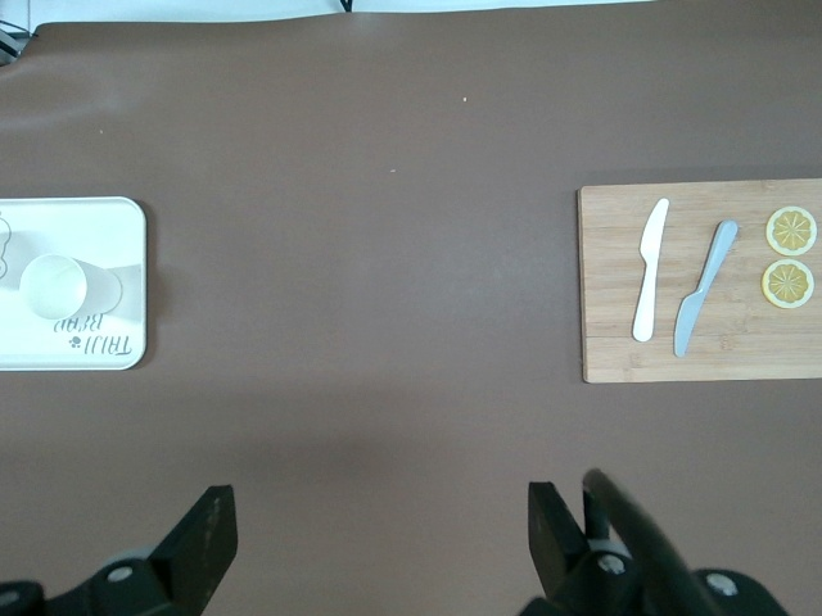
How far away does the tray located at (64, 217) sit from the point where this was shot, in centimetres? 63.6 centimetres.
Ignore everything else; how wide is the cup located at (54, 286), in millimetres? 67 millimetres.
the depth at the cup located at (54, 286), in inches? 22.6 inches.
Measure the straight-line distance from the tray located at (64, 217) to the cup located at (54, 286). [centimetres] 11.6 centimetres.
